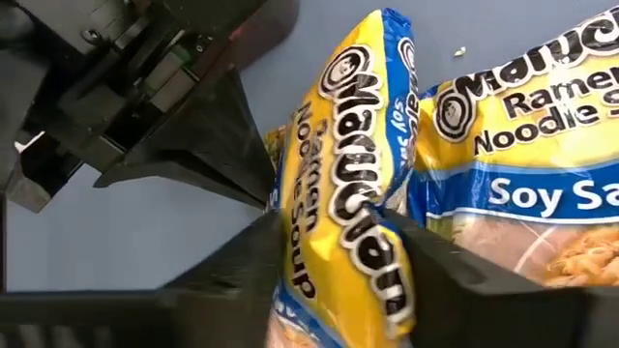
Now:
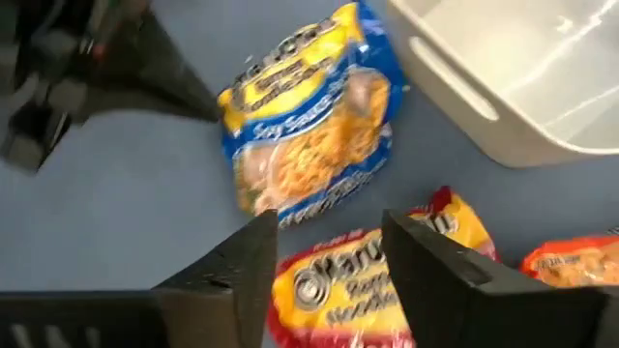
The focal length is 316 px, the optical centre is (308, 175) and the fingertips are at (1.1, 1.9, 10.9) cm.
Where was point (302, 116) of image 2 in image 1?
[617, 184]
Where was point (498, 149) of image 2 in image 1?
out of view
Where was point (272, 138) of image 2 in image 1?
[536, 211]
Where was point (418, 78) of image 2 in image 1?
out of view
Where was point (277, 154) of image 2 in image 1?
[546, 245]
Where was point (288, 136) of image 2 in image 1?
[580, 219]
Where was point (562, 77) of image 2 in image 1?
out of view
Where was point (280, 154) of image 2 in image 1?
[556, 248]
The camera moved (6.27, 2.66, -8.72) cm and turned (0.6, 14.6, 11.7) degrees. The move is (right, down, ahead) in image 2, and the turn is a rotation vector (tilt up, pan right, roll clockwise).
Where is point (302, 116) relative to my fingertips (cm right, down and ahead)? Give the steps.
Same point in image 1: (617, 184)
Lens distortion: small
Without the rotation = (617, 184) rotated by (-0.6, -14.6, -11.7) degrees = (486, 141)
Disparity in x = 486 - 302 = 184 px
Pixels from centre = 486 - 308 = 178 px
Depth = (focal length · move right - pixels from centre · move ahead) / disparity = (316 · 6.27 - 178 · (-8.72)) / 184 = (1981.32 - (-1552.16)) / 184 = 3533.48 / 184 = 19.2 cm
Right of the camera = (x - centre x) · depth / focal length = (302 - 308) · 19.2 / 316 = -0.4 cm
Down from the camera = (y - centre y) · depth / focal length = (116 - 175) · 19.2 / 316 = -3.6 cm
From the fingertips = (right, down, depth) - fingertips = (-0.4, -3.6, 19.2) - (1.1, 1.9, 10.9) = (-1.5, -5.5, 8.3) cm
If I closed now, would that point be between the fingertips? no
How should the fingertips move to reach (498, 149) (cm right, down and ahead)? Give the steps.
Same point in image 1: out of view, so can't triangulate
Estimated depth ≈ 17.2 cm
Right of the camera ≈ 10.5 cm
Down from the camera ≈ -1.5 cm
From the fingertips = (right, down, depth) - fingertips = (10.5, -1.5, 17.2) - (1.1, 1.9, 10.9) = (9.4, -3.4, 6.3) cm
If I closed now, would that point be between the fingertips? no
